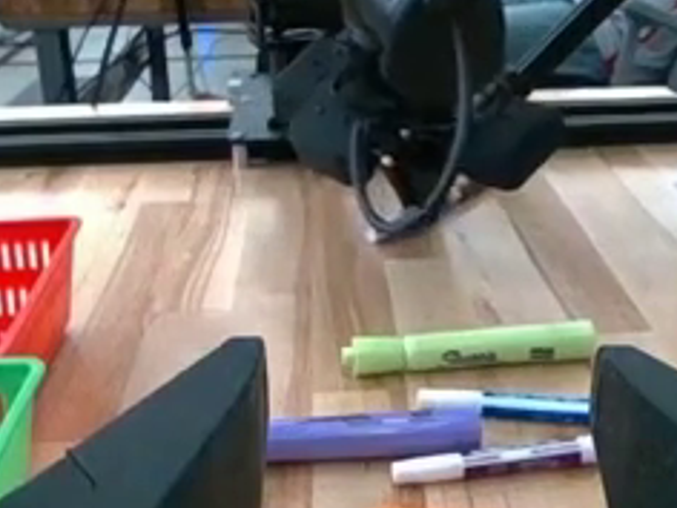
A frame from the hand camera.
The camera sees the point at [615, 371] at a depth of 99 millimetres.
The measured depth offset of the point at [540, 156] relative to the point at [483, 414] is 95 millimetres.
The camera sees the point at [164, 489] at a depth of 69 millimetres.
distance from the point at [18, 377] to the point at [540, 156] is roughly 302 millimetres
